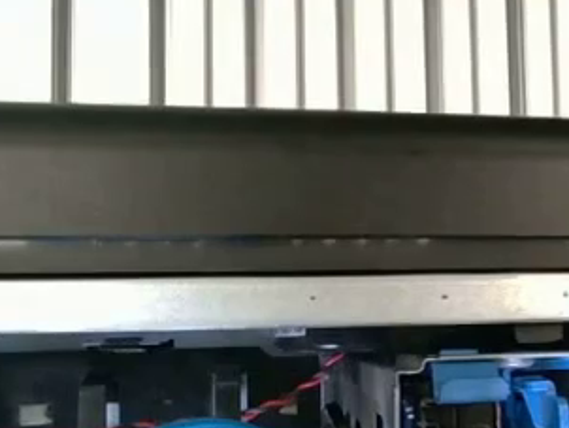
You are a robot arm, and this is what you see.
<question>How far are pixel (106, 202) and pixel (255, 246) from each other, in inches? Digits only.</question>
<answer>1.2</answer>
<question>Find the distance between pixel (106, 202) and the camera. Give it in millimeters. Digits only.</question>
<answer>157</answer>
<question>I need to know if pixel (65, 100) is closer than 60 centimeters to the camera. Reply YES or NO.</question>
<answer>YES</answer>
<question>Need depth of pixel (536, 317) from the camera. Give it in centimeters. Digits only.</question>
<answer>15.6</answer>
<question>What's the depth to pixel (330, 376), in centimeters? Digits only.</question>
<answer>22.1</answer>
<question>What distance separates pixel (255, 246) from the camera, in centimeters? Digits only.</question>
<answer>15.7</answer>
